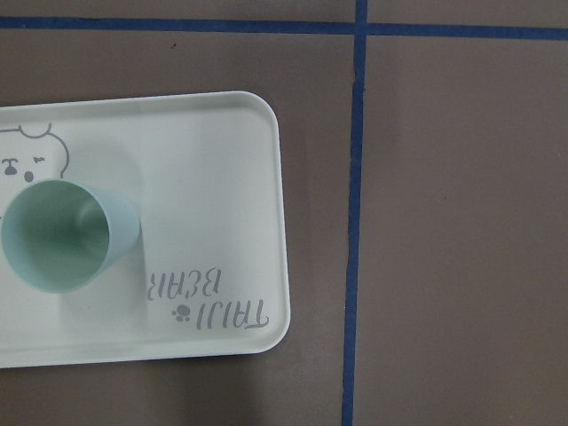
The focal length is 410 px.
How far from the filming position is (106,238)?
35.5cm

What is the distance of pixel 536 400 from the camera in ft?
1.19

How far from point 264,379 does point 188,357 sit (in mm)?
69

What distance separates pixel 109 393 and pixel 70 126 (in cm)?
23.7

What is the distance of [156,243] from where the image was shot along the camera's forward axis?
35.6 cm

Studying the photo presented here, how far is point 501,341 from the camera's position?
14.23 inches

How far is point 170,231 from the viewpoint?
356 millimetres

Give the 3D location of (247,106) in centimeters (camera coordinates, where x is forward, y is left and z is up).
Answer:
(34.7, 3.2, 8.9)

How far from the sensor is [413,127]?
0.35m

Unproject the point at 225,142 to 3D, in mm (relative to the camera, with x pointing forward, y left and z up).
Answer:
(350, 51, 59)

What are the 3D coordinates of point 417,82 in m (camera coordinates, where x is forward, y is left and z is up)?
(0.349, -0.113, 0.110)

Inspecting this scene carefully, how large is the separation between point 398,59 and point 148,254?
0.890ft

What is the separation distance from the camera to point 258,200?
353 millimetres

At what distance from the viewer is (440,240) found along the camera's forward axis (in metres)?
0.36

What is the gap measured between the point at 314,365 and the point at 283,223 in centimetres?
12.9

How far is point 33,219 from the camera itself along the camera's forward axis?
296 millimetres

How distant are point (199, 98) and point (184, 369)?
23.6 cm

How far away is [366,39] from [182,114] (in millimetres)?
168
